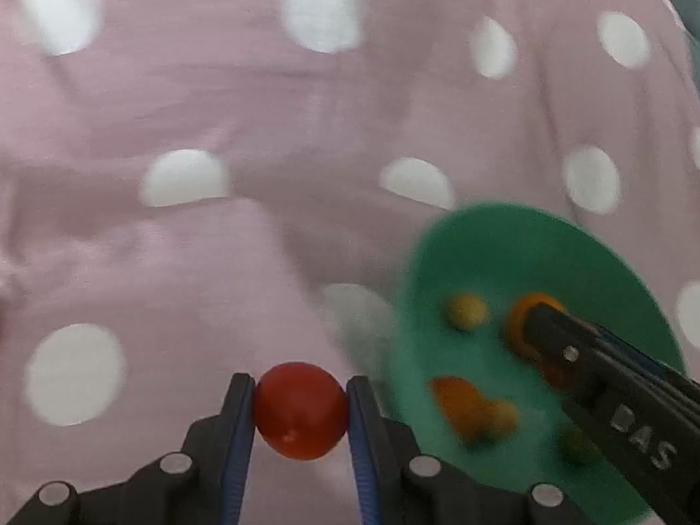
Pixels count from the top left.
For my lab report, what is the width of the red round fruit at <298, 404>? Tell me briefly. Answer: About 28 mm across.
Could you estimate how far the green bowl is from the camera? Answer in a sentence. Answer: The camera is 255 mm from the green bowl.
